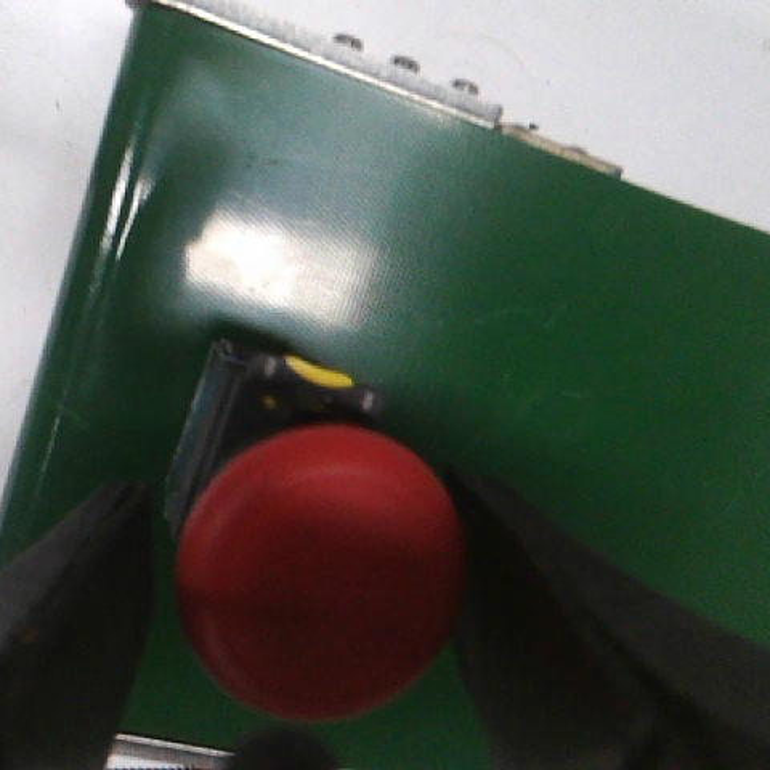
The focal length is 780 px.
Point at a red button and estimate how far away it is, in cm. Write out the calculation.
Location: (321, 565)
Endpoints: (321, 425), (321, 719)
Apparent size = 719 - 425 = 294 px
Actual size ≈ 4.0 cm
Depth = focal length · actual size / apparent size = 780 · 4.0 / 294 = 10.6 cm
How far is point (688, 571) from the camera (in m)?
0.20
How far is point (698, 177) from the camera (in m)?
0.26
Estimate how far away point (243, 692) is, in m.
0.11
